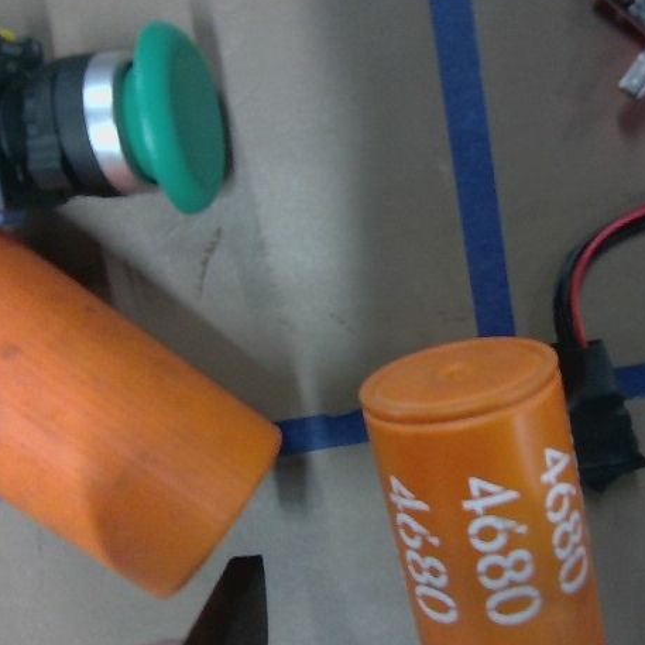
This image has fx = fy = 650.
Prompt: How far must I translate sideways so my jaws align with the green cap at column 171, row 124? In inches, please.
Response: 2.4 inches to the left.

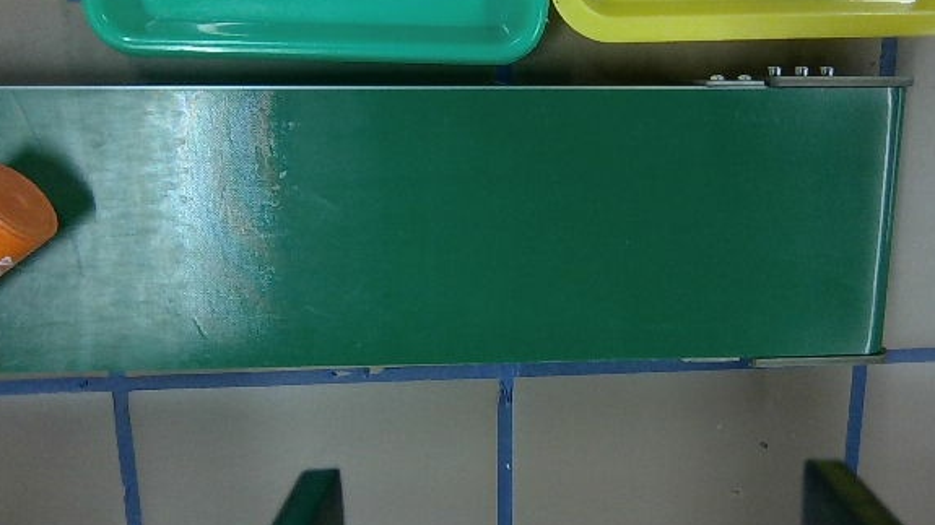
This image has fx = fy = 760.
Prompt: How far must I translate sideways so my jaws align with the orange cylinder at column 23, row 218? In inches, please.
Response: 9.8 inches to the left.

